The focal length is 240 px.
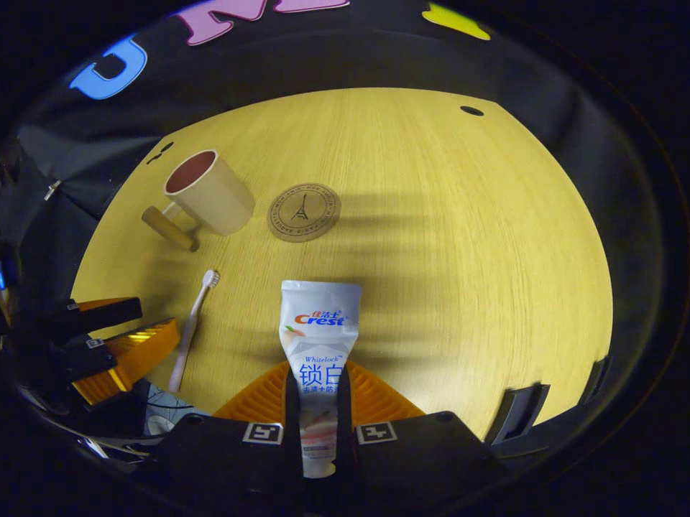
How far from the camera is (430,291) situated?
8.14 inches

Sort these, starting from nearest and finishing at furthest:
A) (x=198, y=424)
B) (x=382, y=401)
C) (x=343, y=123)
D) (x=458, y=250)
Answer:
(x=198, y=424)
(x=382, y=401)
(x=458, y=250)
(x=343, y=123)

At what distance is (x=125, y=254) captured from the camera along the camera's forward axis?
301mm

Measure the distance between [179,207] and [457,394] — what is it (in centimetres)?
36.0

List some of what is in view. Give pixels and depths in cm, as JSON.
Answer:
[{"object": "toothpaste", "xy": [318, 337], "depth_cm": 12.6}, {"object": "desktop", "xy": [458, 237], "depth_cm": 22.7}]

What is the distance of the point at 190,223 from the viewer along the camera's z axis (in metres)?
0.292

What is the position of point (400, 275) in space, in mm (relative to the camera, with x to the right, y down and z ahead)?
(54, 18, 217)

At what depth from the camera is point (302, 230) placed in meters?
0.251

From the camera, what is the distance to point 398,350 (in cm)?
18.6

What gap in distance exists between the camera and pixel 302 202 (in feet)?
0.884

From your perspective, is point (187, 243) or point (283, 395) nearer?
point (283, 395)

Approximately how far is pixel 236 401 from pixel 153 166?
2.301ft

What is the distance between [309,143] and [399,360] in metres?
0.362

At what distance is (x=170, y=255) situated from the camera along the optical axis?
27.3 centimetres

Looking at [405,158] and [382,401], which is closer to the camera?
[382,401]

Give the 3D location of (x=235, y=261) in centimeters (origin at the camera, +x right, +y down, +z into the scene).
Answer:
(-12.9, 0.3, 24.9)

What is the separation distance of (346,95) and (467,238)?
0.457 m

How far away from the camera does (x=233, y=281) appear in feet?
0.777
